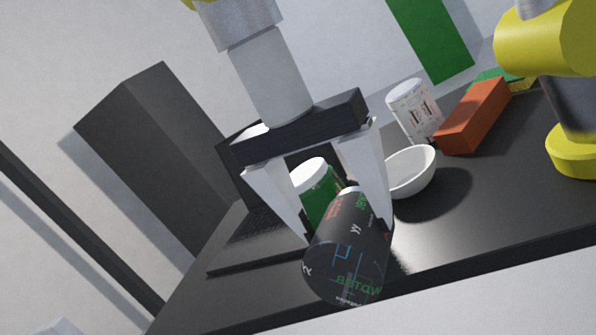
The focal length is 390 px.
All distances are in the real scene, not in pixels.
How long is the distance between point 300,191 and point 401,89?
293 mm

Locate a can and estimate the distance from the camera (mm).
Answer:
(415,111), 691 mm

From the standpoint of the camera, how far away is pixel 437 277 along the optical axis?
46.6 cm

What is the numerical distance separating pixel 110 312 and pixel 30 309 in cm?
42.9

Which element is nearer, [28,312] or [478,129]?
[478,129]

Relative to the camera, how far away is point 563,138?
0.45 m

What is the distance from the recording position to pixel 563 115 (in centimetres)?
41.9

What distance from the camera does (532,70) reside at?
1.326 feet

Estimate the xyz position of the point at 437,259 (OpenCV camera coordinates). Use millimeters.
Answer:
(167, 110, 469)

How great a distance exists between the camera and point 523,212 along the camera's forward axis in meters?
0.45

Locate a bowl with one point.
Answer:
(410, 169)

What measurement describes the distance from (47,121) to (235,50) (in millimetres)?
2685

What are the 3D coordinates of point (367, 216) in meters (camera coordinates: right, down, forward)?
(0.068, 0.048, 0.382)

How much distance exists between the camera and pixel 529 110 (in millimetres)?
611

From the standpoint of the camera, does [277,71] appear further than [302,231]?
No

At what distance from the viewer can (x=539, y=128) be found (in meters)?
0.56

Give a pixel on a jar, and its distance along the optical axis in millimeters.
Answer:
[348,252], 340 millimeters

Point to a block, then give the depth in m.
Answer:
(473, 117), 0.616 m

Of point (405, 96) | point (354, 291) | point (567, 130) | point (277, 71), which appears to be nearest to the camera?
point (277, 71)

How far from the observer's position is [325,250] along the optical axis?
0.35 m

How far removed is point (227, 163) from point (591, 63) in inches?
30.32
